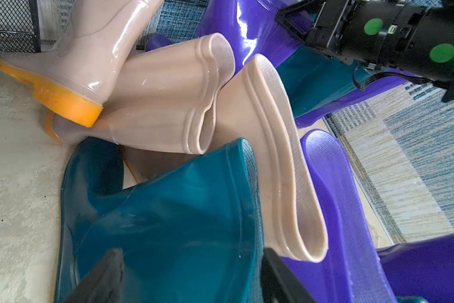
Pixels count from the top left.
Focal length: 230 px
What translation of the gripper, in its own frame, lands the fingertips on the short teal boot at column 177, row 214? Go 0.014 m left, 0.073 m down and 0.094 m forward.
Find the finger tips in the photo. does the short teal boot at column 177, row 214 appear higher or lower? In the photo, the short teal boot at column 177, row 214 appears higher than the finger tips.
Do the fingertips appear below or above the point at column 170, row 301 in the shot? The fingertips appear above the point at column 170, row 301 in the shot.
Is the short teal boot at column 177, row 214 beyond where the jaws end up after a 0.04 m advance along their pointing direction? yes
